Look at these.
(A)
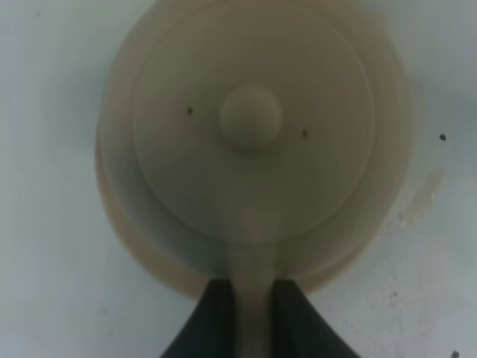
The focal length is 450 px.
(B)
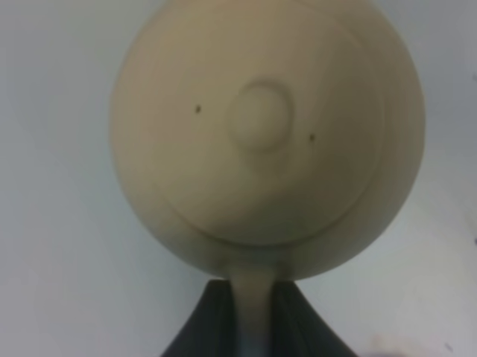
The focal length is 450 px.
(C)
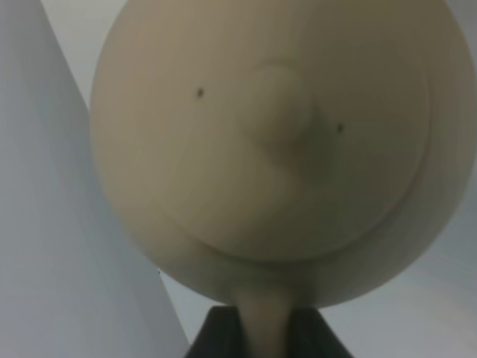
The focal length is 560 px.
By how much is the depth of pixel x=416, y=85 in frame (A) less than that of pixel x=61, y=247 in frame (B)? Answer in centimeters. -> 18.3 centimetres
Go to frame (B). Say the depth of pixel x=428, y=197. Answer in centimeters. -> Approx. 25.0 centimetres
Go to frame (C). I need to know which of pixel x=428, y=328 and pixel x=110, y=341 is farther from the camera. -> Pixel x=110, y=341
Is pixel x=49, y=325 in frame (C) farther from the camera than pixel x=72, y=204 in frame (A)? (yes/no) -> Yes
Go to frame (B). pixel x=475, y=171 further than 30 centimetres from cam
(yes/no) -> No
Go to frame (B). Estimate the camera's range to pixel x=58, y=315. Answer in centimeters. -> Approx. 36.4 centimetres
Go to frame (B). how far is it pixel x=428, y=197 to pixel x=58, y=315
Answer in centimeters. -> Approx. 29.0 centimetres
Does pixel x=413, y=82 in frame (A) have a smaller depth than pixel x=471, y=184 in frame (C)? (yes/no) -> Yes
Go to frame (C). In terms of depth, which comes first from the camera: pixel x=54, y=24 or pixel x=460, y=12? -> Pixel x=460, y=12
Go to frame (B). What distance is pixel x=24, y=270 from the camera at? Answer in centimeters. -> Approx. 35.2 centimetres
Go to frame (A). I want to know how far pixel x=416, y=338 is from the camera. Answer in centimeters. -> Approx. 18.0 centimetres
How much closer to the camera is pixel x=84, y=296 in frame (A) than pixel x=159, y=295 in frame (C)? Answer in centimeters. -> 14.1 centimetres
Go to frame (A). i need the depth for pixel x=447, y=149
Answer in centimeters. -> Approx. 17.0 centimetres
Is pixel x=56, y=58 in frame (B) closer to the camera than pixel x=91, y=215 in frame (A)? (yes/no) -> No
